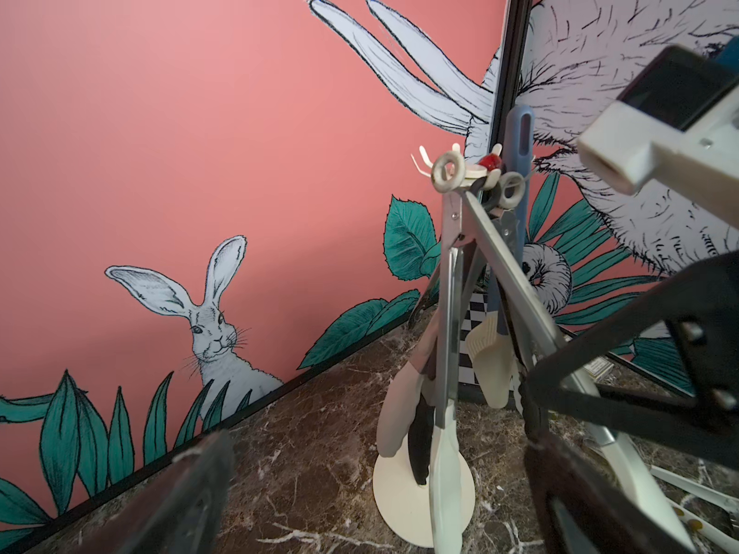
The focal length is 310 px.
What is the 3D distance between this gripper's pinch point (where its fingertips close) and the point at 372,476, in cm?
41.3

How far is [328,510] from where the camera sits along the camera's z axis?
421 millimetres

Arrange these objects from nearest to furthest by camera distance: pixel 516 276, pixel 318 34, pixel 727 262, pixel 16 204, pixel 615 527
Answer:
pixel 615 527, pixel 727 262, pixel 516 276, pixel 16 204, pixel 318 34

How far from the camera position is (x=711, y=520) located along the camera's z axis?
0.393 metres

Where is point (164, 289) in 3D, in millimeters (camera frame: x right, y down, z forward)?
(-277, 15, 426)

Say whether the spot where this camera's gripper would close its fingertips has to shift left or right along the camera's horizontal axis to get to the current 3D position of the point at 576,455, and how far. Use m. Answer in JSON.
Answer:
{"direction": "right", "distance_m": 0.052}

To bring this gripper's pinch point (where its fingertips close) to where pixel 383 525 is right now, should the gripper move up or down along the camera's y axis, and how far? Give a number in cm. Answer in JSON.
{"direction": "down", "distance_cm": 24.9}

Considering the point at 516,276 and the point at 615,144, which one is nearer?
the point at 615,144

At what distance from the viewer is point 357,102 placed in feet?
1.638

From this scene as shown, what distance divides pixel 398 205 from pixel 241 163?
0.315m

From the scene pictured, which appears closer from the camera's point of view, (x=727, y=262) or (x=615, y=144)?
(x=727, y=262)

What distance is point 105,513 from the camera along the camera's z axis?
430mm

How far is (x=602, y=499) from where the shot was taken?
0.066m

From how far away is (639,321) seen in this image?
11.6 centimetres

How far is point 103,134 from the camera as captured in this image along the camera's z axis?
333 millimetres

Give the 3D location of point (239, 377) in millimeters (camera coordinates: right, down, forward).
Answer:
(-227, 164, 551)

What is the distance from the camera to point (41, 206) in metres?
0.324

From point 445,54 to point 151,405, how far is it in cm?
73.2

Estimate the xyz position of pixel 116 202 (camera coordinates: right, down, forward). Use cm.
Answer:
(-29.2, -8.1, 36.1)

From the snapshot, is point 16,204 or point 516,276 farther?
point 16,204

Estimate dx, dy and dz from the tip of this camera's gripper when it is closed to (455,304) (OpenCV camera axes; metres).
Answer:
(0.054, -0.031, 0.104)

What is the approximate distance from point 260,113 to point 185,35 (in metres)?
0.104

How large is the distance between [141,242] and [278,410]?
0.325m

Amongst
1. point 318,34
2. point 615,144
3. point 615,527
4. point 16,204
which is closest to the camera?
point 615,527

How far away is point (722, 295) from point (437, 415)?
14.4 cm

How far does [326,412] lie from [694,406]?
49.9 cm

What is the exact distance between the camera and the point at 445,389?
19.8cm
